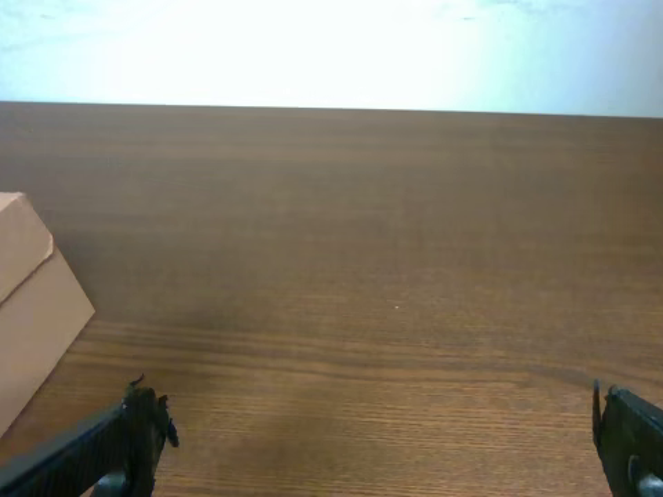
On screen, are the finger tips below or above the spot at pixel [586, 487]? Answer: In the frame, the finger tips are above the spot at pixel [586, 487].
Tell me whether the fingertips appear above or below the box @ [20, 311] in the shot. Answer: The fingertips appear below the box @ [20, 311] in the shot.
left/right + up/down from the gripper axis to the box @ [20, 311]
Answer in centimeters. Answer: Move the gripper 20.5 cm left and 6.5 cm down.
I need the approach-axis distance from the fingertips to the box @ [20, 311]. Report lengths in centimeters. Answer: 13.9 cm from the fingertips.
